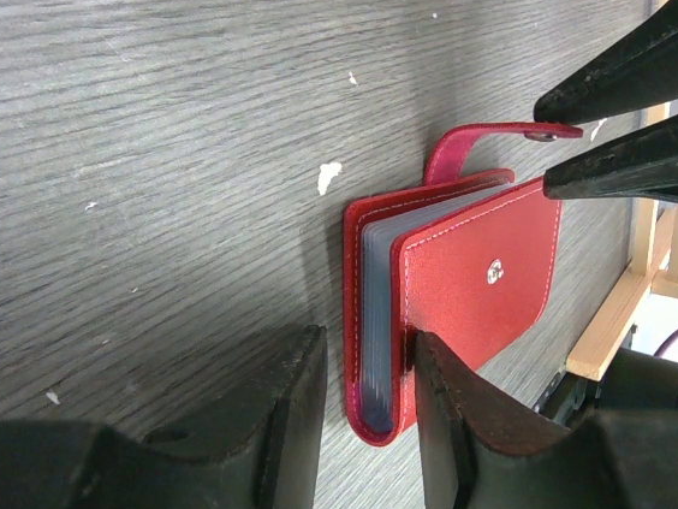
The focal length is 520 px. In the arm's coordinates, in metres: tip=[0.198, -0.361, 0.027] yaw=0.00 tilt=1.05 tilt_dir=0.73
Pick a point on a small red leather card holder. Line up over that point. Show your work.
Small red leather card holder: pixel (463, 270)
Spot straight below the gripper: (367, 338)
Offset right in the image ≈ 0.030 m
Offset up in the image ≈ 0.016 m
Image right, in the arm's axes = (cos(yaw), sin(yaw)) = (cos(0.00), sin(0.00)) = (1.000, 0.000)
Image up, in the arm's axes = (-sin(yaw), cos(yaw)) = (0.000, 1.000)
Move = offset right × image right + offset up × image up = 0.030 × (1.000, 0.000) + 0.016 × (0.000, 1.000) = (0.030, 0.016) m
Target = tip + move = (0.198, -0.361) + (0.030, 0.016) = (0.228, -0.345) m
Length of the move = √(0.030² + 0.016²) = 0.034 m
Already lined up (within 0.02 m)? 0.034 ≥ 0.02, so no
